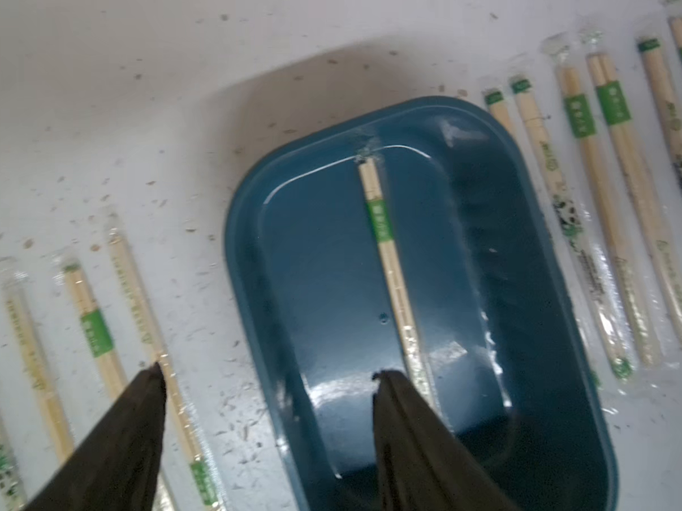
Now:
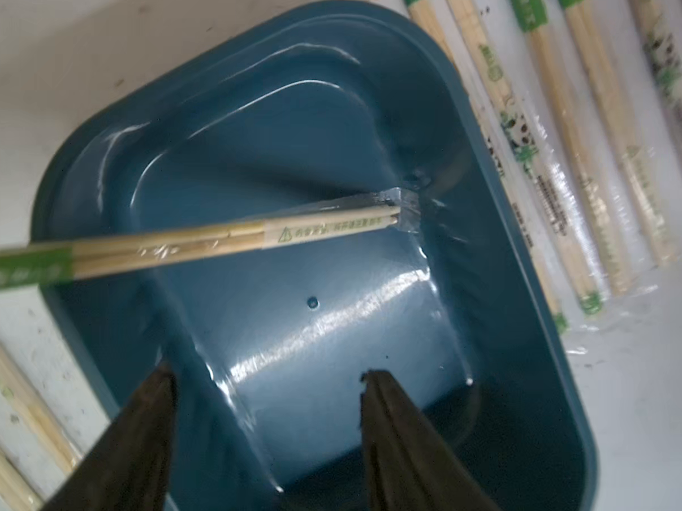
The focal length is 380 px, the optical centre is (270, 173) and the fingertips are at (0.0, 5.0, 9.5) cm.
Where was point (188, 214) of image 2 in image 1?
[300, 233]
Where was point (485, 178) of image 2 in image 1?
[538, 238]
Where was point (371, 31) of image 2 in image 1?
[460, 120]
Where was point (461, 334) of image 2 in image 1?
[503, 368]
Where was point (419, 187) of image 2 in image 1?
[479, 238]
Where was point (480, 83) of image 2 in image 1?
[539, 170]
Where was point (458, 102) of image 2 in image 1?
[523, 179]
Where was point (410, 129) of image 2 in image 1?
[483, 194]
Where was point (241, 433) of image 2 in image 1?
[314, 419]
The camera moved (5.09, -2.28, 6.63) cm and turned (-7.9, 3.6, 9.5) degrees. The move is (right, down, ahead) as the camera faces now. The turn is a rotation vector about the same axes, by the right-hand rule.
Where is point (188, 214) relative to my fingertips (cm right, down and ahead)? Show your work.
In image 1: (300, 233)
Lens distortion: small
With the camera's turn undone = (300, 233) rotated by (7.9, -3.6, -9.5) degrees = (281, 177)
Disparity in x = 281 - 188 = 93 px
Pixels from centre = 281 - 270 = 11 px
Depth = (focal length * move right - pixels from centre * move ahead) / disparity = (380 * 5.09 - 11 * 6.63) / 93 = (1934.2 - 72.93) / 93 = 1861.27 / 93 = 20.0 cm
Right of the camera: about -4.3 cm
Down from the camera: about 2.0 cm
From the fingertips = (right, down, depth) - fingertips = (-4.3, 2.0, 20.0) - (0.0, 5.0, 9.5) = (-4.3, -3.0, 10.5) cm
Between the fingers? no
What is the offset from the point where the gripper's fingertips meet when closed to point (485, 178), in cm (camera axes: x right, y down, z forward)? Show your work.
In image 1: (538, 238)
Lens distortion: small, but non-square pixels can throw off triangulation
Estimated depth: about 14.8 cm
Right of the camera = (x - centre x) * depth / focal length = (485 - 270) * 14.8 / 380 = 8.4 cm
Down from the camera = (y - centre y) * depth / focal length = (178 - 173) * 14.8 / 380 = 0.2 cm
From the fingertips = (right, down, depth) - fingertips = (8.4, 0.2, 14.8) - (0.0, 5.0, 9.5) = (8.4, -4.8, 5.3) cm
Between the fingers? no
